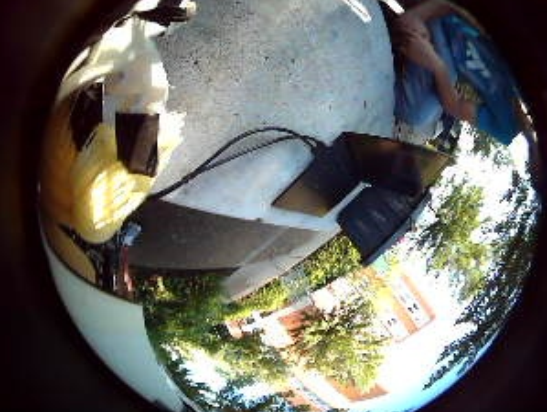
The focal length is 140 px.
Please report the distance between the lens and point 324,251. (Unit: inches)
Approximately 162.9 in.

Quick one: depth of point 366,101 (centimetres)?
Approximately 21.6 cm.

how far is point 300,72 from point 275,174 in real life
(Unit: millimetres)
Approximately 195 mm.

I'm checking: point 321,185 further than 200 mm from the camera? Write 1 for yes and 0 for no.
1

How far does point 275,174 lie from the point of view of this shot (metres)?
Approximately 0.282 m.

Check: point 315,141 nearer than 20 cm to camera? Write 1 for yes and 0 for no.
0

